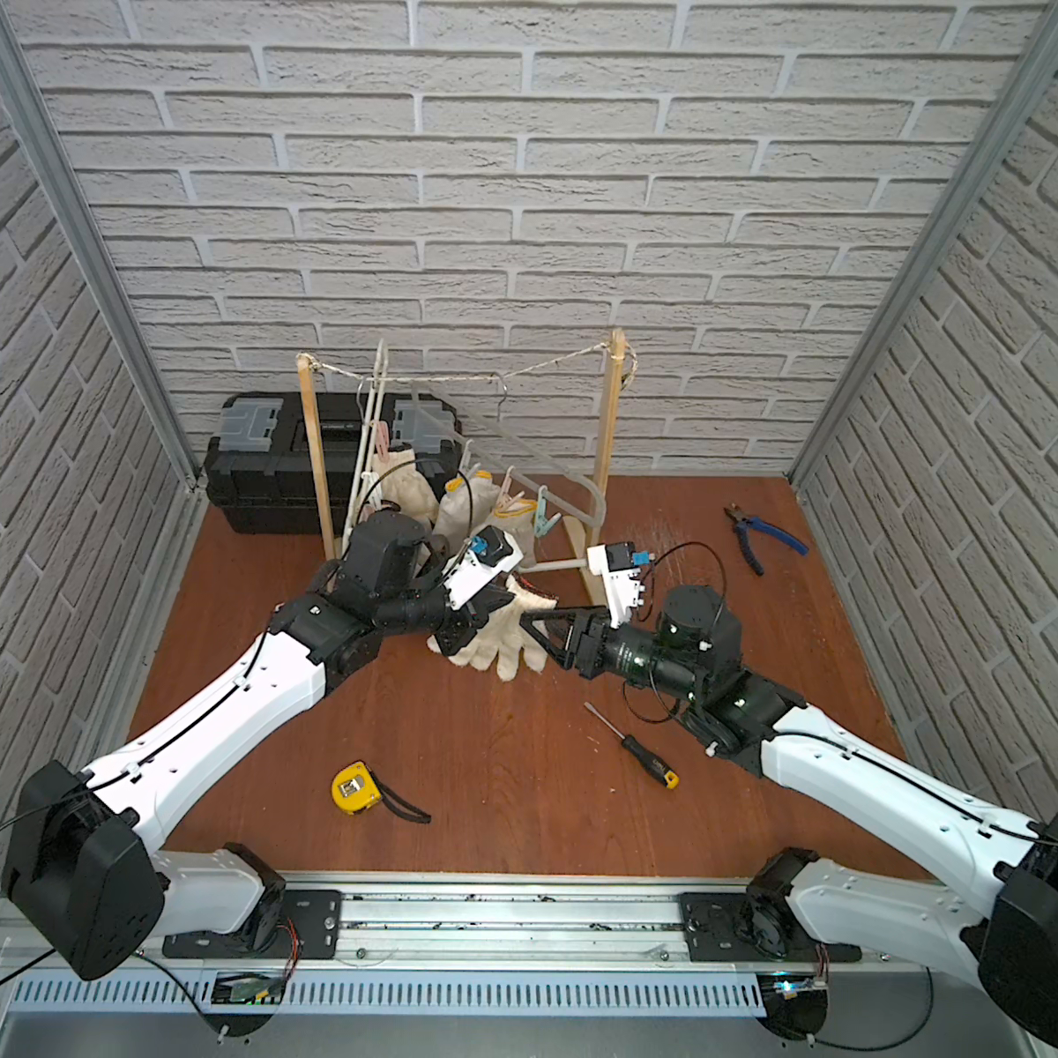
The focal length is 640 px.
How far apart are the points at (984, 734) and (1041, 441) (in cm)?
37.5
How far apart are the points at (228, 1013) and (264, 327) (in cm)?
94.0
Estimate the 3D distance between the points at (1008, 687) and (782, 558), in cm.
37.8
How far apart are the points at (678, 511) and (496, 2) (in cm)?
81.1
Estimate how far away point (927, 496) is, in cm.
92.7
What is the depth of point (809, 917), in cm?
62.3
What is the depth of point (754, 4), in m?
0.71
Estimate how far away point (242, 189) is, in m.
0.86
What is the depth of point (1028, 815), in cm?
76.2
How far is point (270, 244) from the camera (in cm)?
93.1
